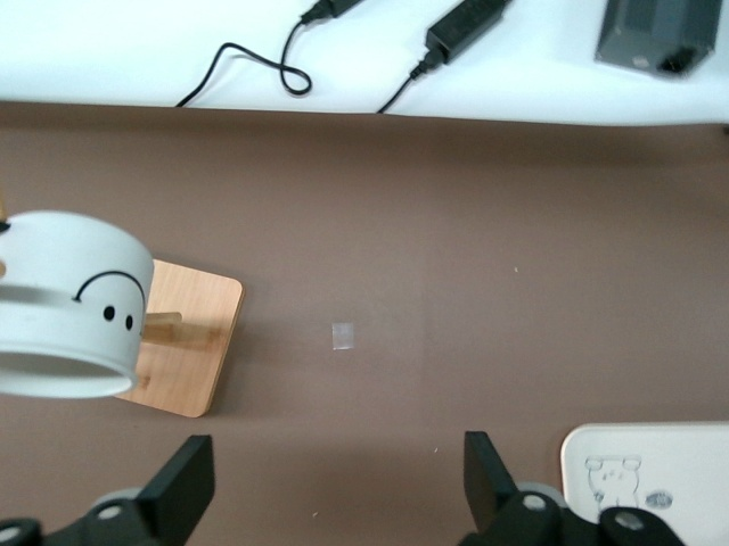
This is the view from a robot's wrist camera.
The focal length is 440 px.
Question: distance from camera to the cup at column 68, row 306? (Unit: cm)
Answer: 22.7 centimeters

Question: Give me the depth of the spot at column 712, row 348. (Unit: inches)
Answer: 19.7 inches

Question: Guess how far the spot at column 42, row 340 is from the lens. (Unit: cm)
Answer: 21.4 centimeters

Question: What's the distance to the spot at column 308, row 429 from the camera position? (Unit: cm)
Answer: 48.6 centimeters

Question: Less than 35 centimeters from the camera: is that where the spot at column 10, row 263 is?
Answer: Yes

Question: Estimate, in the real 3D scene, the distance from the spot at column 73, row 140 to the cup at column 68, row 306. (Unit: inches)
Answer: 17.6 inches

